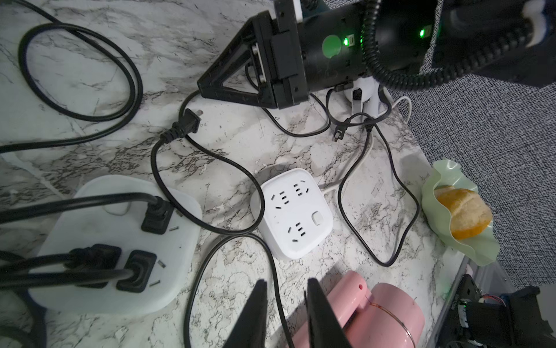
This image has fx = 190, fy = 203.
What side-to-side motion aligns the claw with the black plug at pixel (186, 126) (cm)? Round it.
11 cm left
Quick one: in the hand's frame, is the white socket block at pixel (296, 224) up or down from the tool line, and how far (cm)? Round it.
7 cm down
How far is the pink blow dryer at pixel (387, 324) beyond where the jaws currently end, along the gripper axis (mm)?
About 63 mm
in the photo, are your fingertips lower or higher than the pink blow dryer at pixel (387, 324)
Higher
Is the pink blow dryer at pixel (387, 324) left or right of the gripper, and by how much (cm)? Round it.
12 cm right
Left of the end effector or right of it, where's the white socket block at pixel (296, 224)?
Right
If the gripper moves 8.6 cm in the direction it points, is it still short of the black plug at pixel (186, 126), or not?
Yes
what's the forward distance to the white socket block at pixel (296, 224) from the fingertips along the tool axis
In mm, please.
About 125 mm
